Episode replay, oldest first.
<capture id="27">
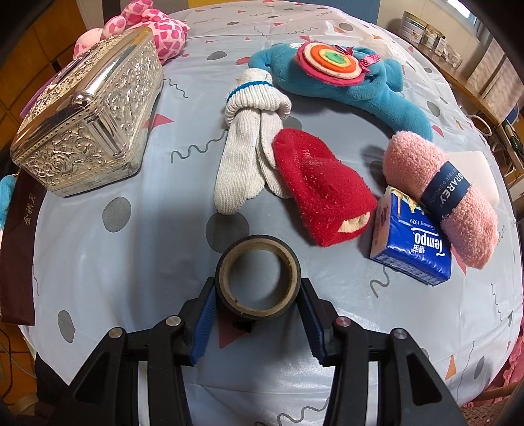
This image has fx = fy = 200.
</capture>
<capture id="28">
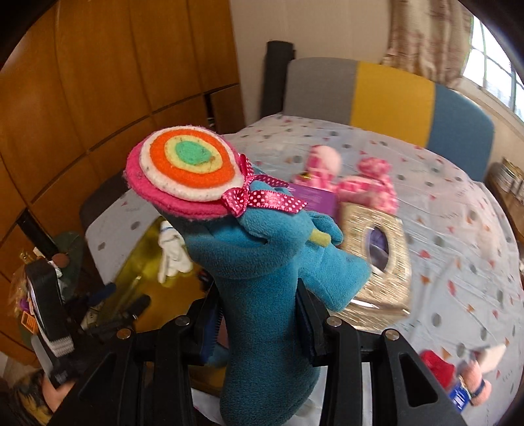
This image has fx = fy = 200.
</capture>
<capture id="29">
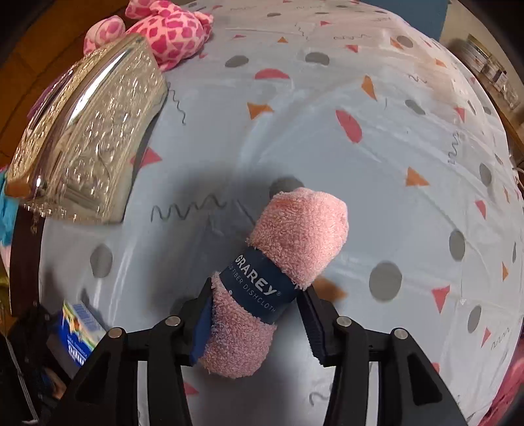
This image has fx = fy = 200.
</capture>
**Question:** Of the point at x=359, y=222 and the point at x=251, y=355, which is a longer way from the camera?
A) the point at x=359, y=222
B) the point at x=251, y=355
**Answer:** A

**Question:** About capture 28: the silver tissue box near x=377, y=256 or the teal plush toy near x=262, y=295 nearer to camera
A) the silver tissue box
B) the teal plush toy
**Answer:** B

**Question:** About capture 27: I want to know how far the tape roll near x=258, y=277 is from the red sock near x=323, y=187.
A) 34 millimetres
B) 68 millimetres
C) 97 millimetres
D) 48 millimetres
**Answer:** B

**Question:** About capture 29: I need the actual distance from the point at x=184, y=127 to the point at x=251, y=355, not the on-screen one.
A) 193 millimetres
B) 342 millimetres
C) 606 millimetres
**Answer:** A

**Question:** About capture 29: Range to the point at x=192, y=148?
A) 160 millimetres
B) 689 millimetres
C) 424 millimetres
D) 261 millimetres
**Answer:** A

